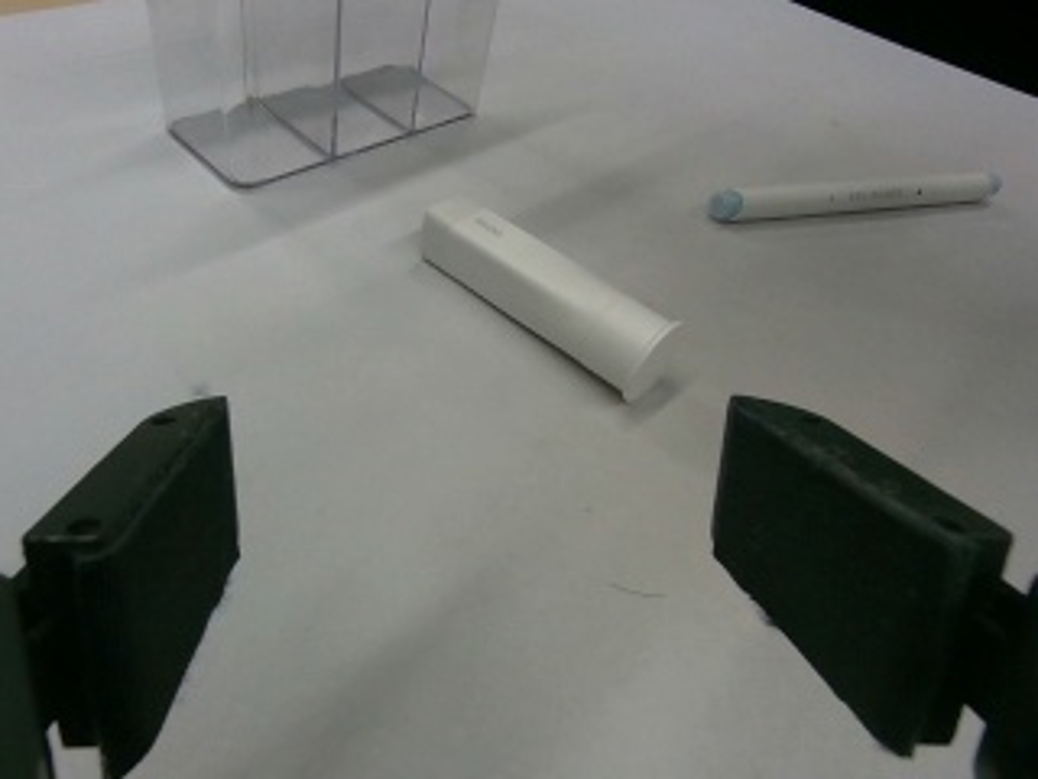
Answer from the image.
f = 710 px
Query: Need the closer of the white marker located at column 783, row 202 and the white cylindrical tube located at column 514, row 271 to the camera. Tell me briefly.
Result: Going with the white cylindrical tube.
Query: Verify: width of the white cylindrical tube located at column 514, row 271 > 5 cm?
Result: no
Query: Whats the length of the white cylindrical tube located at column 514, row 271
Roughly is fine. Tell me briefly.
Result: About 9 cm, I think.
